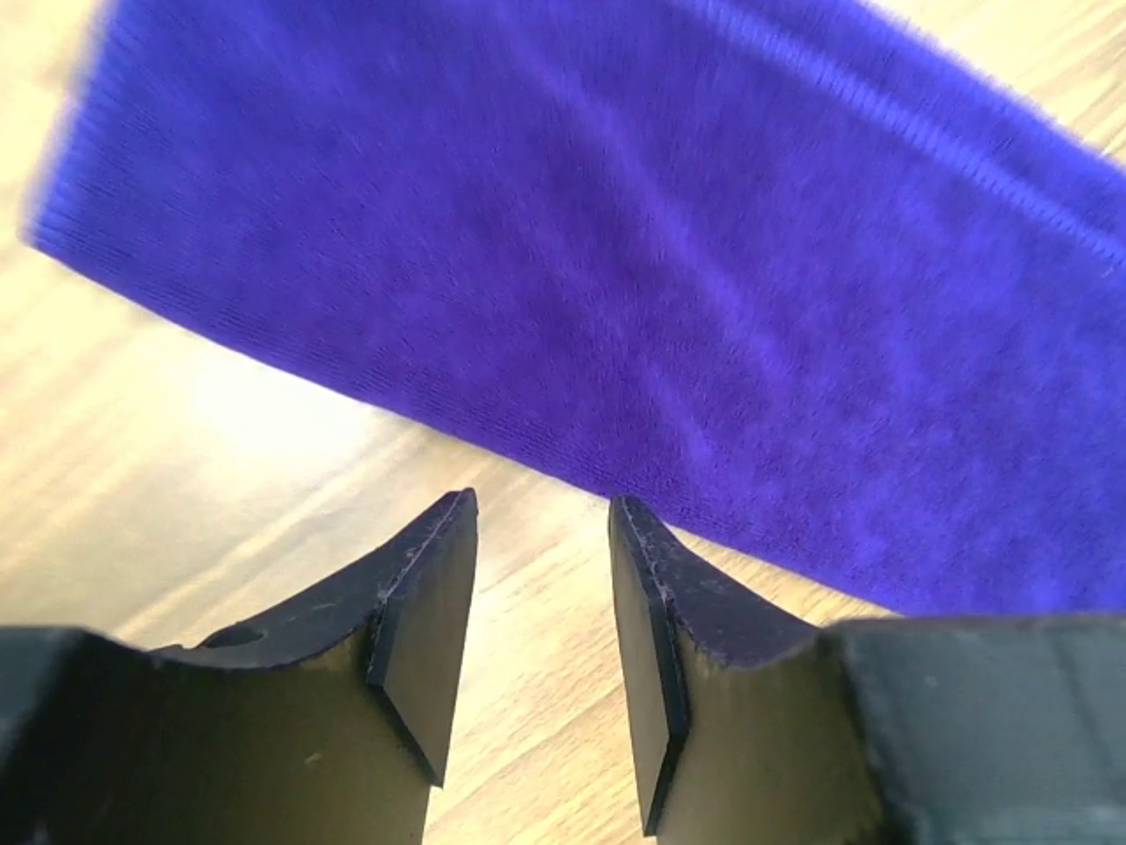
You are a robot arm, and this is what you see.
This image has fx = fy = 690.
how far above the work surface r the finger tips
0.060 metres.

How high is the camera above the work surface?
0.199 metres.

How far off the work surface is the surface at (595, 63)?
0.000 metres.

